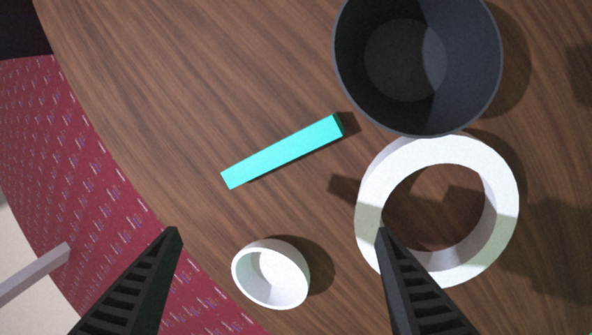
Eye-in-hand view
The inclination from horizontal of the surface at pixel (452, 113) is 83 degrees.
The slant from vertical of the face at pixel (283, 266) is 90 degrees.
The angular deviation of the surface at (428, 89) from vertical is 89 degrees.
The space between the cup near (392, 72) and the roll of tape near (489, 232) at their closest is 1.2 centimeters.
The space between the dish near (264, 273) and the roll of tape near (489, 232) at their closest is 4.7 centimeters.
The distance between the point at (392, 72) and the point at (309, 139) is 6.5 centimeters.
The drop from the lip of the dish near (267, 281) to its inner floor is 2.0 centimeters.
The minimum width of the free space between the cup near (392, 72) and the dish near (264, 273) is 11.8 centimeters.
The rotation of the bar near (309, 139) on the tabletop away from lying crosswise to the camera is 29 degrees.
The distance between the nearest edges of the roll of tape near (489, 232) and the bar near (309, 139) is 2.6 centimeters.
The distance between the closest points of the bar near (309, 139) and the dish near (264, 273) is 4.5 centimeters.
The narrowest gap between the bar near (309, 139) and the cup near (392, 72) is 2.5 centimeters.
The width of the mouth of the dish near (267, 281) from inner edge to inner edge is 5.7 centimeters.
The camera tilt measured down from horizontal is 65 degrees.
